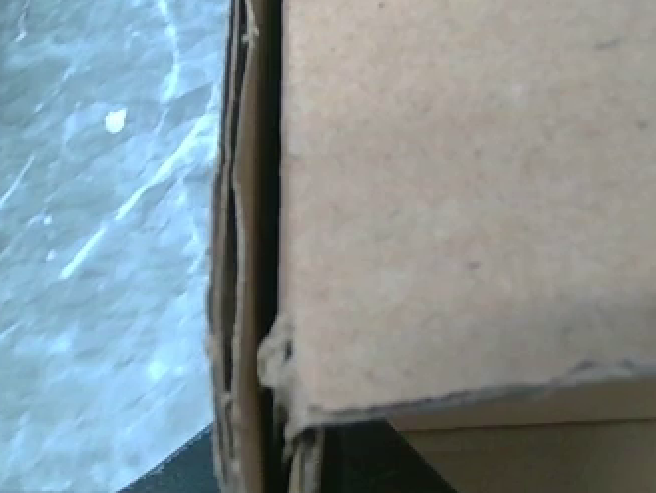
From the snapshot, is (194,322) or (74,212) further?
(74,212)

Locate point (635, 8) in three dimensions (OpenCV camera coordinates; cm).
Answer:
(3.0, -2.3, 7.6)

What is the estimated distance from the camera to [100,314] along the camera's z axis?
27.7 cm

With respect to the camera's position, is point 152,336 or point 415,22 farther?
point 152,336

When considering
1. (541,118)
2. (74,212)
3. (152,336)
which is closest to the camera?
(541,118)

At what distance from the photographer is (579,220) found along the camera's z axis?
0.07m

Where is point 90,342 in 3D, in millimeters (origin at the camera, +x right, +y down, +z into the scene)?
(-83, 34, 273)

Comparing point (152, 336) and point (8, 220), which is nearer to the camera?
point (152, 336)

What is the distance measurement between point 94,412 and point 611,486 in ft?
0.55

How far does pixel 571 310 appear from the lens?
6.5 cm

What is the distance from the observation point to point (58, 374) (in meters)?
0.27

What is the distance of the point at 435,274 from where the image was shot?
68 millimetres

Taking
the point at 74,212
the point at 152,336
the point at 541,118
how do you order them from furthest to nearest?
the point at 74,212 → the point at 152,336 → the point at 541,118

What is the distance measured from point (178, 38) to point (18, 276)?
0.12 metres

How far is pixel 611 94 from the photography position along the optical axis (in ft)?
0.24

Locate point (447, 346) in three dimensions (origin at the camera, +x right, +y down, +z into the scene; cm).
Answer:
(1.0, 0.8, 6.5)

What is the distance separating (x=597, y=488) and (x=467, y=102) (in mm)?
183

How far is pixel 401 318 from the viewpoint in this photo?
67mm

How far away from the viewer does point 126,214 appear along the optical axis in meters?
0.29

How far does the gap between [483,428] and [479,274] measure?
6.95 inches

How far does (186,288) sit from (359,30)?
20.9 centimetres

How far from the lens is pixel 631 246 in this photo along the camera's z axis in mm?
66
